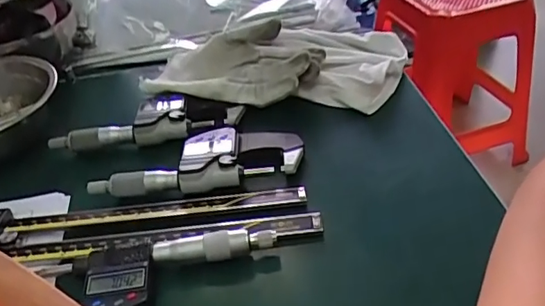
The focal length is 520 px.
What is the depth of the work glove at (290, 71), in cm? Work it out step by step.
Edges: (174, 54), (401, 80)
Physical size ≈ 19.6 cm
Size in pixels = √((401 − 174)² + (80 − 54)²) = 228 px
Distance from the camera = focal length × physical size / size in pixels = 520 × 19.6 / 228 = 44.7 cm
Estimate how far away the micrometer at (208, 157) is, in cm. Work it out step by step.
Edges: (87, 184), (303, 142)
Physical size ≈ 16.4 cm
Size in pixels = √((303 − 87)² + (184 − 142)²) = 220 px
Distance from the camera = focal length × physical size / size in pixels = 520 × 16.4 / 220 = 38.8 cm
